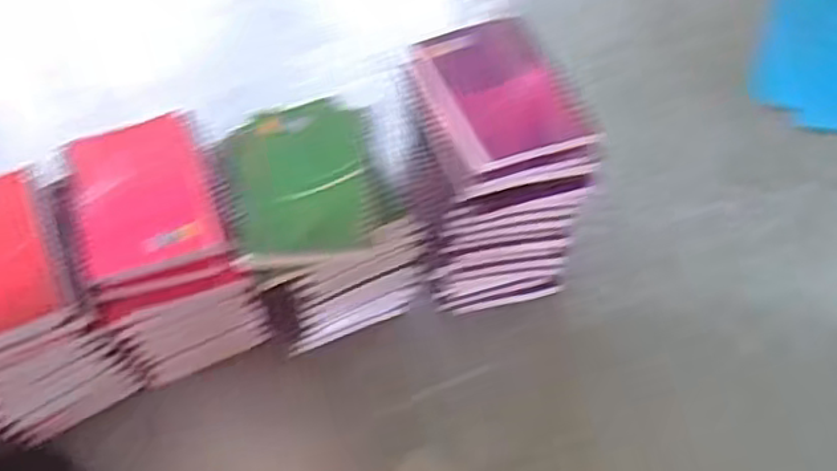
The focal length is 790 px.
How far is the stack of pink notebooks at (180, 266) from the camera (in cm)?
56.1
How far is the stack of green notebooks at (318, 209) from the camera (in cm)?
55.6
